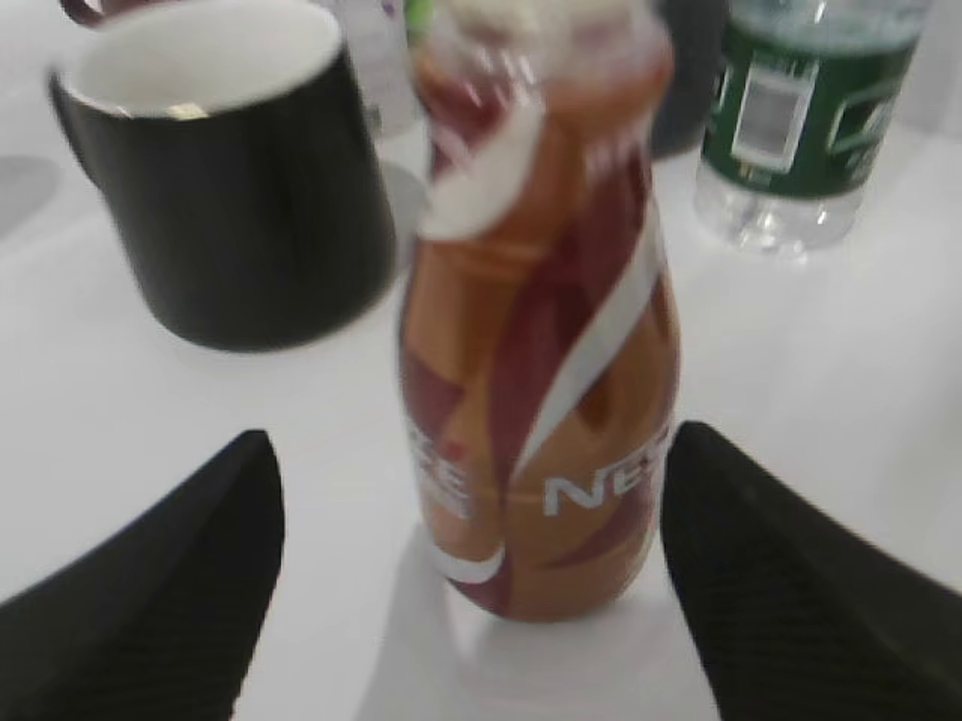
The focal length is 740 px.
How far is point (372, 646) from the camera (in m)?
0.168
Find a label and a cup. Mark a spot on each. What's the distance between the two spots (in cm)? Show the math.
Label: at (800, 119), depth ≈ 22.5 cm
Cup: at (212, 116), depth ≈ 18.7 cm
Gap across the image ≈ 16.4 cm
Depth gap = 22.5 - 18.7 = 3.8 cm
Straight-line distance = √(gap across the image² + depth gap²) = √(16.4² + 3.8²) = 16.8 cm
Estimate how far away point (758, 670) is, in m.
0.088
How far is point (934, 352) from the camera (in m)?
0.224
